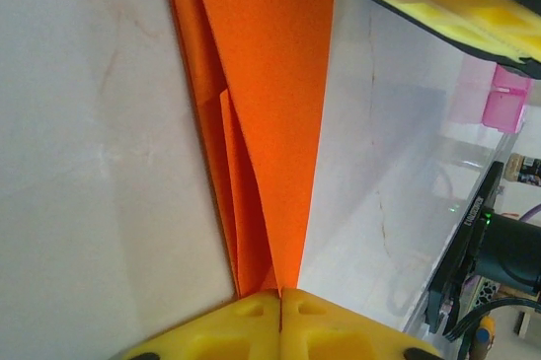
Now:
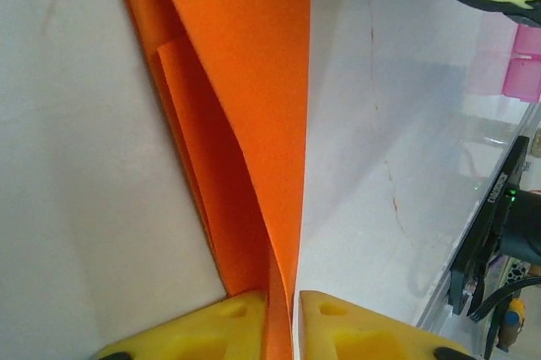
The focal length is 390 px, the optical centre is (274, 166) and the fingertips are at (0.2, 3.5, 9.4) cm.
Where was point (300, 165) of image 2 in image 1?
[308, 201]
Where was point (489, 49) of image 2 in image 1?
[470, 81]
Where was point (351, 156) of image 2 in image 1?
[349, 187]
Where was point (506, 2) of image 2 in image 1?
[502, 56]
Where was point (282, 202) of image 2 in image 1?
[290, 231]
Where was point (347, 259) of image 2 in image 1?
[339, 284]
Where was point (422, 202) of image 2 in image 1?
[406, 226]
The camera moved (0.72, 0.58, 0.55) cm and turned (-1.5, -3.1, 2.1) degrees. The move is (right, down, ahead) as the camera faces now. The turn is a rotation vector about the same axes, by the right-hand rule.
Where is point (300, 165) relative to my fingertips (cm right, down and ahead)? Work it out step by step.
Match in image 1: (308, 201)
Lens distortion: small
With the camera's turn undone = (308, 201) rotated by (1.5, 3.1, -2.1) degrees = (330, 189)
Parallax in x = 330 - 300 = 30 px
Pixels from centre = 330 - 274 = 56 px
Depth = (focal length * move right - pixels from centre * move ahead) / parallax = (390 * 0.72 - 56 * 0.55) / 30 = (280.8 - 30.8) / 30 = 250 / 30 = 8.3 cm
Right of the camera = (x - centre x) * depth / focal length = (300 - 274) * 8.3 / 390 = 0.6 cm
Down from the camera = (y - centre y) * depth / focal length = (165 - 166) * 8.3 / 390 = 0.0 cm
From the fingertips = (right, down, depth) - fingertips = (0.6, 0.0, 8.3) - (0.2, 3.5, 9.4) = (0.4, -3.5, -1.1) cm
Would closing now pinch that exact spot? no
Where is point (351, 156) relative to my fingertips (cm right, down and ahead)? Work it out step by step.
Match in image 1: (349, 187)
Lens distortion: small
With the camera's turn undone = (349, 187) rotated by (1.5, 3.1, -2.1) degrees = (372, 174)
Parallax in x = 372 - 351 = 21 px
Pixels from centre = 372 - 274 = 98 px
Depth = (focal length * move right - pixels from centre * move ahead) / parallax = (390 * 0.72 - 98 * 0.55) / 21 = (280.8 - 53.9) / 21 = 226.9 / 21 = 10.8 cm
Right of the camera = (x - centre x) * depth / focal length = (351 - 274) * 10.8 / 390 = 2.1 cm
Down from the camera = (y - centre y) * depth / focal length = (156 - 166) * 10.8 / 390 = -0.3 cm
From the fingertips = (right, down, depth) - fingertips = (2.1, -0.3, 10.8) - (0.2, 3.5, 9.4) = (1.9, -3.8, 1.4) cm
Would closing now pinch that exact spot? no
